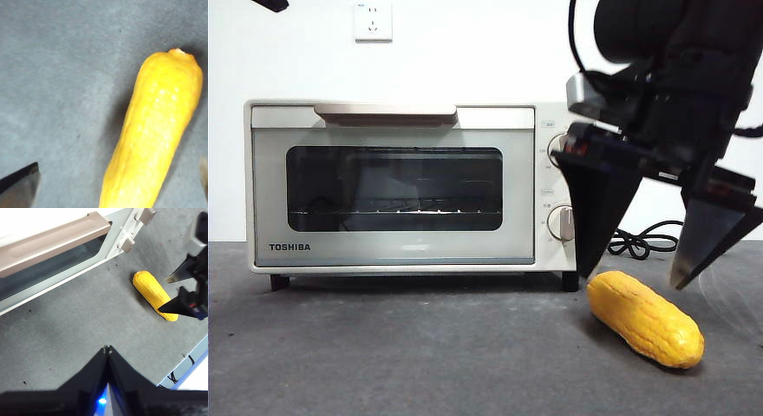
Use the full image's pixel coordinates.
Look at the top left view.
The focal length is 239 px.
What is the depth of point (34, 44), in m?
0.181
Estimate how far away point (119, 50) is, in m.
0.171
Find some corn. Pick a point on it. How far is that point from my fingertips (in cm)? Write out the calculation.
Where the fingertips would meet: pixel (122, 169), depth ≈ 13.4 cm
Corn: pixel (152, 138), depth ≈ 13.5 cm
Forward = object depth - fingertip depth = 13.5 - 13.4 = 0.1 cm
Right of the fingertips ≈ 1.7 cm
Down from the fingertips ≈ -1.7 cm
Total distance = √(forward² + right² + down²) = √(0.1² + 1.7² + (-1.7)²) = 2.4 cm
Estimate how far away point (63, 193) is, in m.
0.190
